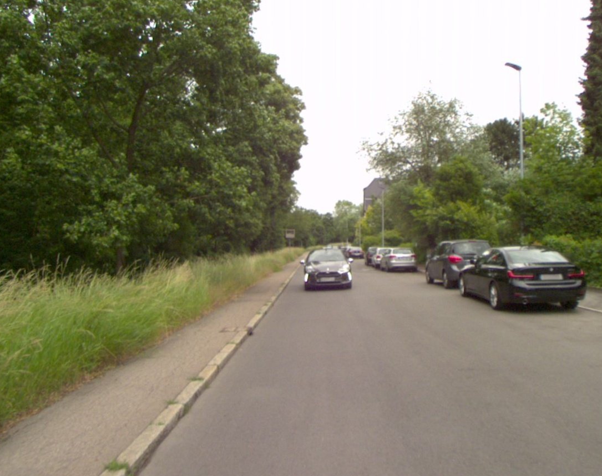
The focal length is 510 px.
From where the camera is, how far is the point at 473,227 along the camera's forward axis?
24735 millimetres

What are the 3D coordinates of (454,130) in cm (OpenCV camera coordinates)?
(1238, -855, 3992)

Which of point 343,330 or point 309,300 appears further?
point 309,300

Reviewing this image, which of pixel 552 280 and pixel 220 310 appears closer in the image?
pixel 552 280

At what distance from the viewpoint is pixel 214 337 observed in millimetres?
9200

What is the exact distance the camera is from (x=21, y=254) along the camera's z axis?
831 inches

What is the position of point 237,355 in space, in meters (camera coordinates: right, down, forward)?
(-0.94, 1.79, 7.71)

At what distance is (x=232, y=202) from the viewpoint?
14504 mm

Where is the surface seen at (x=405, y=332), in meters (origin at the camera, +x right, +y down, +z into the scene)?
(1.99, 1.77, 9.31)

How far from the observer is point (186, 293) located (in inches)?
431

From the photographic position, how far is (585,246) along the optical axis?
46.4 ft

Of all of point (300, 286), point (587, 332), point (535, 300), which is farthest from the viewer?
point (300, 286)

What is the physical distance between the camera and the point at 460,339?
8.45m

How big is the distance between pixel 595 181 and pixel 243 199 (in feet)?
41.6

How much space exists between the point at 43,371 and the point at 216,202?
980 centimetres

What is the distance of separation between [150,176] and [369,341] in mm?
9511

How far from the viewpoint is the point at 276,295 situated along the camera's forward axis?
16144 mm

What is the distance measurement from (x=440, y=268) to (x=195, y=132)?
9499 mm

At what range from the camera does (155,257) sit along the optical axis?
109ft

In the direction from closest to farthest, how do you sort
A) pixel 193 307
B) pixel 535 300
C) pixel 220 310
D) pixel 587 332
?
pixel 587 332 → pixel 535 300 → pixel 193 307 → pixel 220 310

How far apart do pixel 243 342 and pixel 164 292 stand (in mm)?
2259

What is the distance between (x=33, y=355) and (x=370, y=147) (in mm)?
34847

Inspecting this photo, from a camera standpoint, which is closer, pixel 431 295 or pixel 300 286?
pixel 431 295
